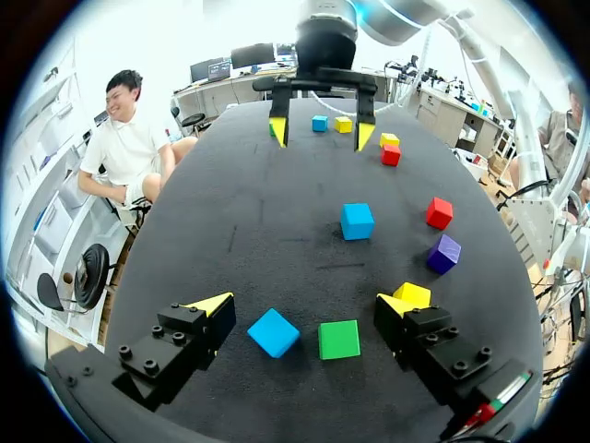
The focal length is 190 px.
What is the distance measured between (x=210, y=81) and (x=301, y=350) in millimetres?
2843

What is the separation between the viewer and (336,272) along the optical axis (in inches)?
7.83

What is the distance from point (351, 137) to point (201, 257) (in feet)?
1.25

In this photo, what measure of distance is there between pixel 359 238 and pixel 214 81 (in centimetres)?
266.2

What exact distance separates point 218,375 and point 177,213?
23.7 centimetres

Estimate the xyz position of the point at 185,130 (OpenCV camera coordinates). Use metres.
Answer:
(-1.609, -1.297, 2.055)

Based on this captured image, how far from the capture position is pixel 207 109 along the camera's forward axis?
2.43 meters

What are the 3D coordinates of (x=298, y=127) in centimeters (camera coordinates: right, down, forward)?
(-1.4, -23.8, 42.9)

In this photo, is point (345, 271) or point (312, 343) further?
point (345, 271)

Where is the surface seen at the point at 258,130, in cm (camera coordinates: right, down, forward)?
(-11.2, -23.5, 42.9)

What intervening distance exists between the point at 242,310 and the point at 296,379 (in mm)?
85

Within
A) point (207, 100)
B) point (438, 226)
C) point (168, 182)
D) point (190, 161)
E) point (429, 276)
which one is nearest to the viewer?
point (429, 276)

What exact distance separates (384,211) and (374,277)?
0.333 feet

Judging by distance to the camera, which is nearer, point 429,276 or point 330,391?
point 330,391

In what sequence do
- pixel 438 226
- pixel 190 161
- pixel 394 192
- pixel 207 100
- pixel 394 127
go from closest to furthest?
pixel 438 226 < pixel 394 192 < pixel 190 161 < pixel 394 127 < pixel 207 100

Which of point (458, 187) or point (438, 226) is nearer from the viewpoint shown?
point (438, 226)

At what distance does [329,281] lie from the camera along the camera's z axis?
193 millimetres

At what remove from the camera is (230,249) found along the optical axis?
0.22 m

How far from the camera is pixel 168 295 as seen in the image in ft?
0.58

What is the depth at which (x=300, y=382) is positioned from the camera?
5.08 inches

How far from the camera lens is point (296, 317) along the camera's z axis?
0.556ft

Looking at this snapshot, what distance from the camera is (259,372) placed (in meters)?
0.14

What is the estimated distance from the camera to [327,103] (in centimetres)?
56.5
